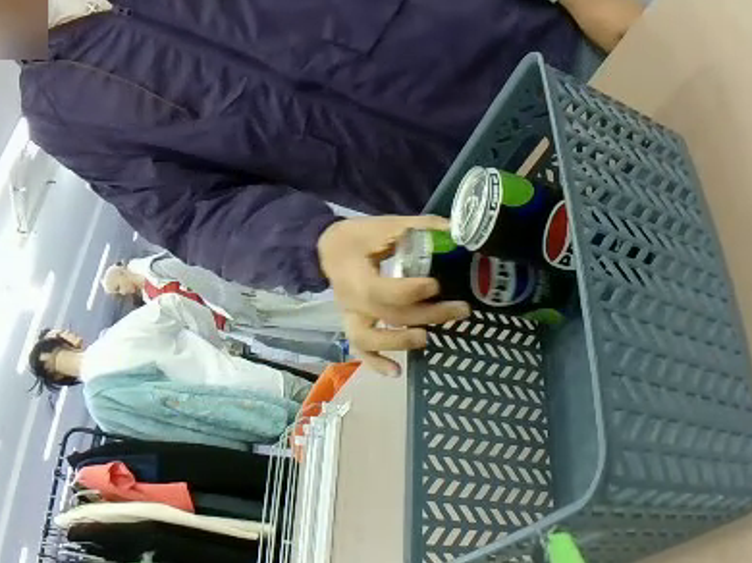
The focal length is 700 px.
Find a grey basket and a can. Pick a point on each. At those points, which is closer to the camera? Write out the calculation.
Grey basket: at (610, 425), depth ≈ 29.8 cm
Can: at (494, 284), depth ≈ 51.5 cm
Depths: 29.8 < 51.5
Closer: grey basket
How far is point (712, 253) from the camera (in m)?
0.392
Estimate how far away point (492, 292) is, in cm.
51.5
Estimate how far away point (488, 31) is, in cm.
63.1
